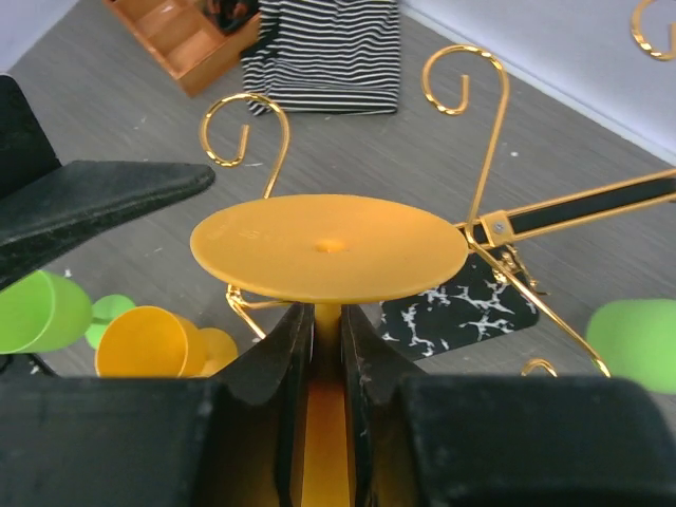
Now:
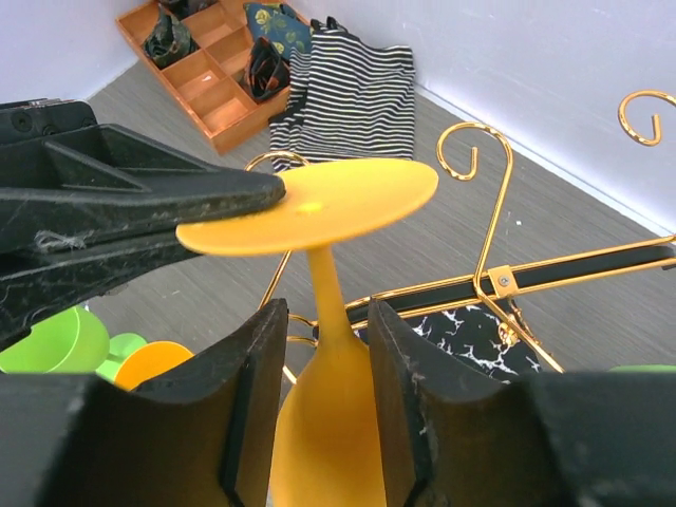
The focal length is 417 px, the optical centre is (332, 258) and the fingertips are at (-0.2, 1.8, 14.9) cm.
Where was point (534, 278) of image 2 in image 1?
[532, 222]
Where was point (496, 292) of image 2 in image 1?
[490, 240]
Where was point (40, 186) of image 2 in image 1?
out of view
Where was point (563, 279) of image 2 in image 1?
[562, 221]
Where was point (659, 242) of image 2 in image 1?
[666, 175]
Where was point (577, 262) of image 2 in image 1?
[578, 202]
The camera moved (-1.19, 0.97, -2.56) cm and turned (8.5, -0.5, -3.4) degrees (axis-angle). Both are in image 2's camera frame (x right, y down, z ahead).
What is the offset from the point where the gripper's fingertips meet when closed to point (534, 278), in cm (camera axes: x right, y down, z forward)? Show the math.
Match in image 1: (532, 222)
Lens distortion: small
With the camera's turn undone = (532, 222) rotated by (-8.5, 0.5, 3.4) degrees = (537, 296)
Shift in y = 296 - 278 = 18 px
Pixels from centre = 296 - 258 = 38 px
Depth = (focal length * move down - pixels from centre * move ahead) / shift = (417 * 0.97 - 38 * (-2.56)) / 18 = (404.49 - (-97.28)) / 18 = 501.77 / 18 = 27.9 cm
Right of the camera = (x - centre x) * depth / focal length = (534 - 332) * 27.9 / 417 = 13.5 cm
Down from the camera = (y - centre y) * depth / focal length = (278 - 258) * 27.9 / 417 = 1.3 cm
Offset = (right, down, depth) - fingertips = (13.5, 1.3, 27.9) - (-0.2, 1.8, 14.9) = (13.7, -0.5, 13.0) cm
Between the fingers? no
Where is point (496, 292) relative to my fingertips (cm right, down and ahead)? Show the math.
Match in image 1: (490, 240)
Lens distortion: small
With the camera's turn undone = (490, 240) rotated by (-8.5, 0.5, 3.4) degrees = (494, 312)
Shift in y = 312 - 292 = 20 px
Pixels from centre = 312 - 258 = 54 px
Depth = (focal length * move down - pixels from centre * move ahead) / shift = (417 * 0.97 - 54 * (-2.56)) / 20 = (404.49 - (-138.24)) / 20 = 542.73 / 20 = 27.1 cm
Right of the camera = (x - centre x) * depth / focal length = (496 - 332) * 27.1 / 417 = 10.7 cm
Down from the camera = (y - centre y) * depth / focal length = (292 - 258) * 27.1 / 417 = 2.2 cm
Offset = (right, down, depth) - fingertips = (10.7, 2.2, 27.1) - (-0.2, 1.8, 14.9) = (10.9, 0.4, 12.2) cm
Between the fingers? no
